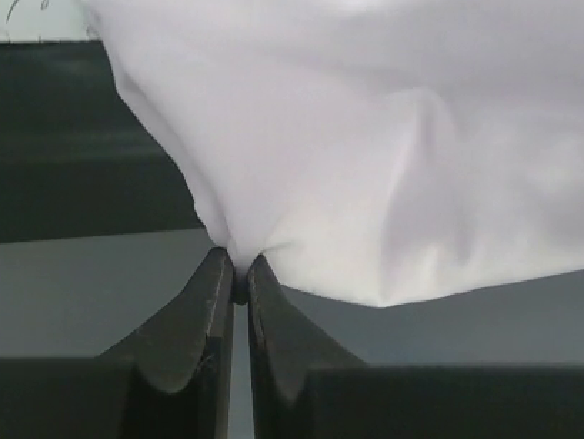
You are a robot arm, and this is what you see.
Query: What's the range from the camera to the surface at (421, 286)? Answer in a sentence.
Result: The surface at (421, 286) sits about 7.0 inches away.
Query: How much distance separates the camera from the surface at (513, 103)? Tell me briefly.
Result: Close to 8.4 inches.
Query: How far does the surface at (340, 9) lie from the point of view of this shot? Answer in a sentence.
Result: Its depth is about 8.0 inches.
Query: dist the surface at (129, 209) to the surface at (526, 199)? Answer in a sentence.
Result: I get 8.0 inches.
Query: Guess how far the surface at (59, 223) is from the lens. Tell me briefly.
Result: 11.8 inches or so.
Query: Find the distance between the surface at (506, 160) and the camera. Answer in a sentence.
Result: I'd estimate 7.8 inches.
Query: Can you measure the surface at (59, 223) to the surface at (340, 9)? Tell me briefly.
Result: 7.6 inches or so.
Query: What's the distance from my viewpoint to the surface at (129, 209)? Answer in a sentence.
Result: It's about 12.0 inches away.
